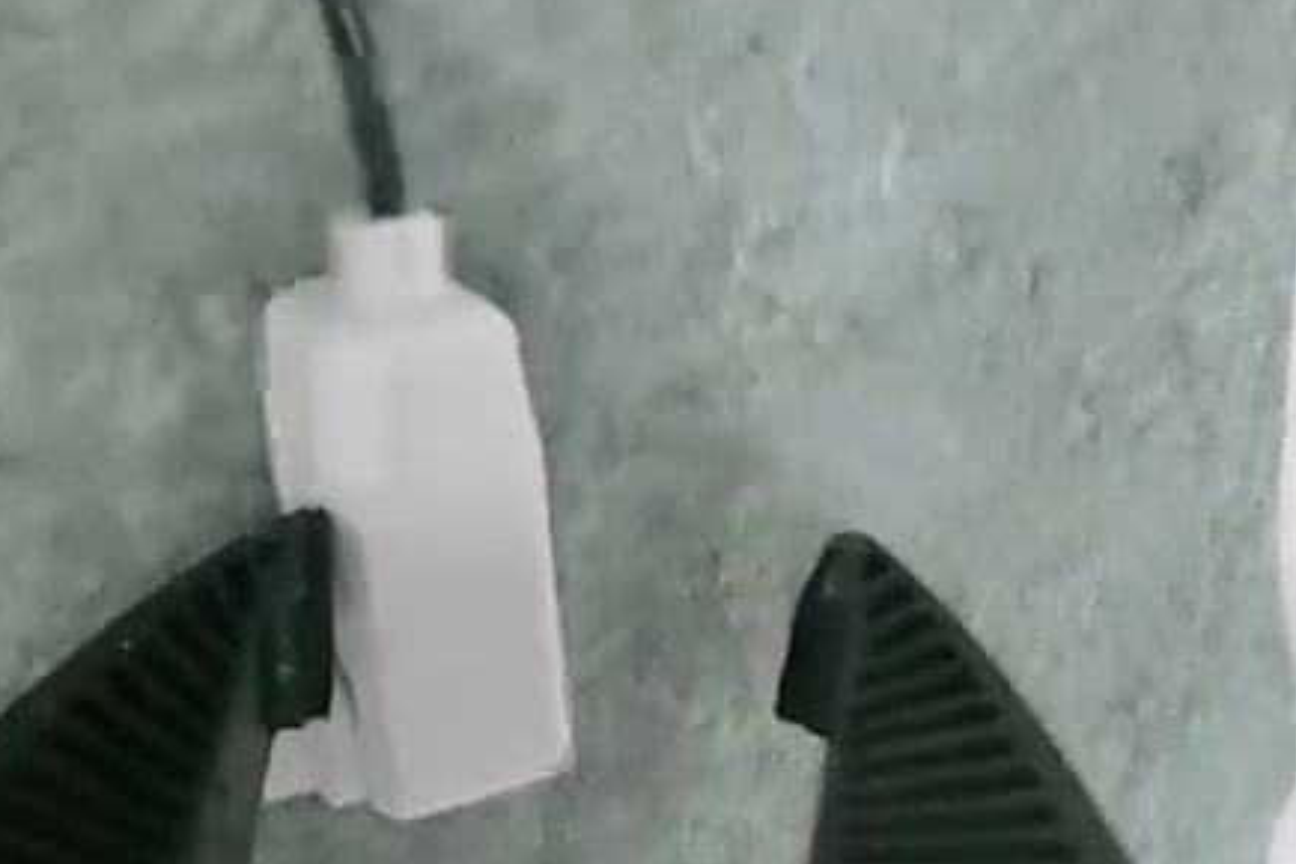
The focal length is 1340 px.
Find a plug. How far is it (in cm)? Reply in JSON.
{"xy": [400, 424], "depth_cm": 12.2}
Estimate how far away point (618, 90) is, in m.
0.16
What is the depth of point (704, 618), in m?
0.19
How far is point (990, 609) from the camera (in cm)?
22.5
